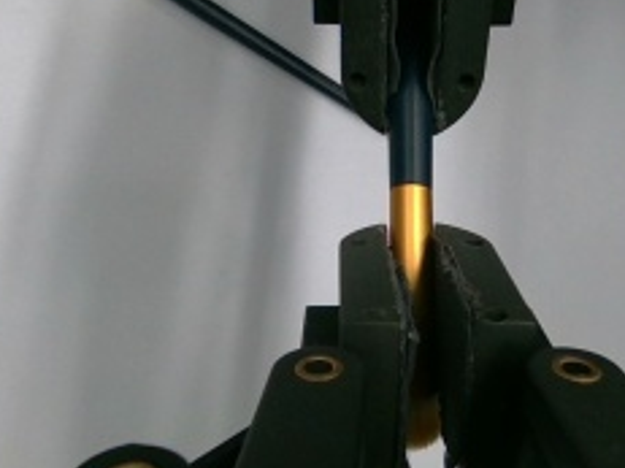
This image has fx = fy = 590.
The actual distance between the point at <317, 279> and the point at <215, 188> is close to 5 cm.
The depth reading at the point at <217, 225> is 21 cm.
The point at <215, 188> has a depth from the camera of 21 cm.
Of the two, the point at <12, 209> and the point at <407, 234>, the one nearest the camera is the point at <407, 234>.
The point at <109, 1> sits 23 cm from the camera.
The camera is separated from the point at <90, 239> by 21 cm.
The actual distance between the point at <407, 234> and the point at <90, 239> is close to 15 cm.
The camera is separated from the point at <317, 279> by 20 cm.
